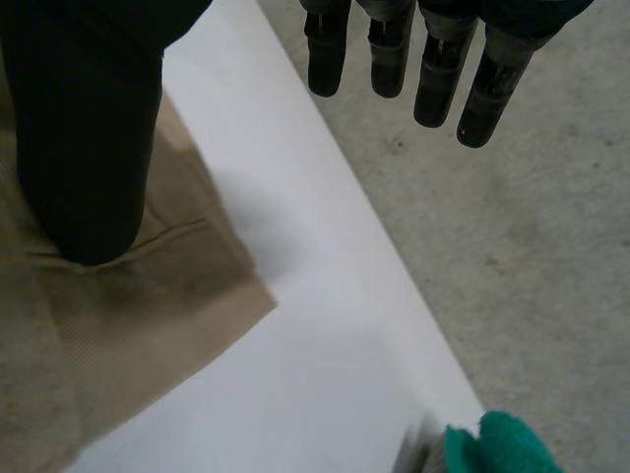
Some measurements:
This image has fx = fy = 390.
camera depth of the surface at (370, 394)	288 millimetres
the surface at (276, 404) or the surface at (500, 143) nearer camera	the surface at (276, 404)
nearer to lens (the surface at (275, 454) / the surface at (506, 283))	the surface at (275, 454)
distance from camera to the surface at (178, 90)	269 millimetres
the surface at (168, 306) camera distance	173 millimetres
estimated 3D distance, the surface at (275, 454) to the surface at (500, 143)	458 millimetres
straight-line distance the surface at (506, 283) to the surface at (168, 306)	470 millimetres
